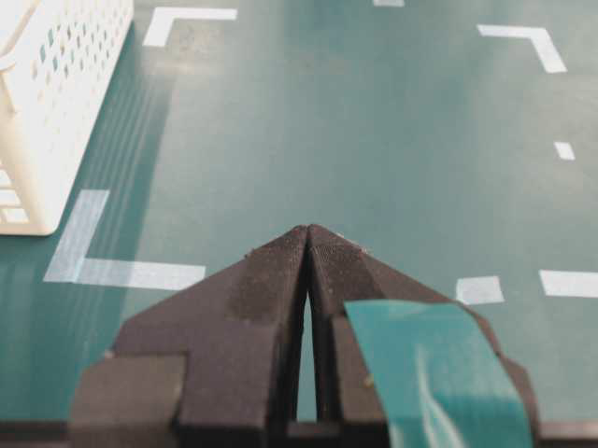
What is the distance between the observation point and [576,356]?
0.31 meters

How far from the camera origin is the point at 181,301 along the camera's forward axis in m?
0.09

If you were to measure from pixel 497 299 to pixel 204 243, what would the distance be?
0.556 feet

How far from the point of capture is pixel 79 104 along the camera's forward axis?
37.6 cm

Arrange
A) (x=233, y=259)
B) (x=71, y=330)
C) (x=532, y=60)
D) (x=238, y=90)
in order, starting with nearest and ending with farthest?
(x=71, y=330) < (x=233, y=259) < (x=238, y=90) < (x=532, y=60)

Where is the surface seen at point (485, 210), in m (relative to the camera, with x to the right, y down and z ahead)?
(0.125, -0.006, 0.377)

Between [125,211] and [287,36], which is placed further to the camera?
[287,36]

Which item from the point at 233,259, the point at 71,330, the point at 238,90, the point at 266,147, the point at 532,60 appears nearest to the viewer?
the point at 71,330

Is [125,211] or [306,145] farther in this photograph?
[306,145]

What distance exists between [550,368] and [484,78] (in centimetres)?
25.8

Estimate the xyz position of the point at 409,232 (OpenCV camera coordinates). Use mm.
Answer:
(74, 8, 361)

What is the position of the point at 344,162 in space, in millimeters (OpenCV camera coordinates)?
(38, -39, 401)

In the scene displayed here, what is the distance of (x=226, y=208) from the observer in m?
0.37

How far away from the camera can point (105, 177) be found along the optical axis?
380mm

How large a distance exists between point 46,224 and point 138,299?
0.233ft

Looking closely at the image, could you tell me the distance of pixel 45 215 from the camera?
33.2 cm

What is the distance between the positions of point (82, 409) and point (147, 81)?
0.41 metres

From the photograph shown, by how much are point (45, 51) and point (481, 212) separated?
27.2 centimetres

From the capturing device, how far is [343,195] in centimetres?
38.0

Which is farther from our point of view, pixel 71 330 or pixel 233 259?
pixel 233 259

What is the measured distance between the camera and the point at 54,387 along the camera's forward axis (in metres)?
0.28

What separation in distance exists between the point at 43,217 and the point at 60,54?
93mm

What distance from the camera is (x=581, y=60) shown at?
503 millimetres
